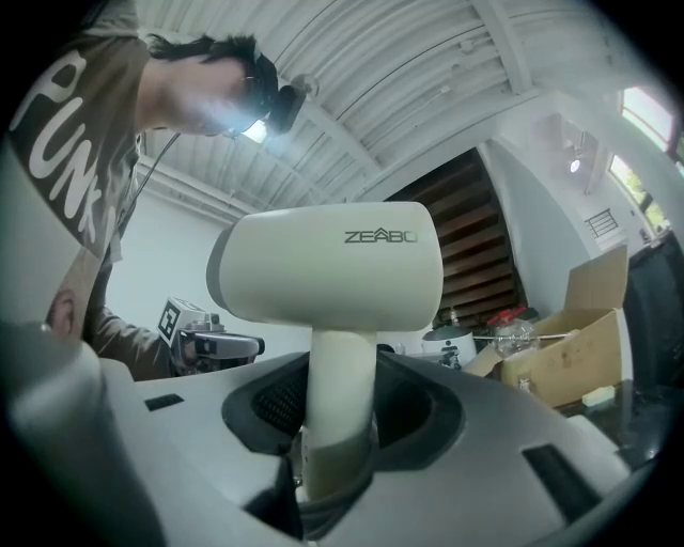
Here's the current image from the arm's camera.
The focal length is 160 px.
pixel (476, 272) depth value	1.93 m
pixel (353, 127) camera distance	1.23 m
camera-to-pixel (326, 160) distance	1.54 m
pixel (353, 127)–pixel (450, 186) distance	1.21 m
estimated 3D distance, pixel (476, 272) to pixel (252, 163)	3.22 m
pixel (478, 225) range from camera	1.59 m
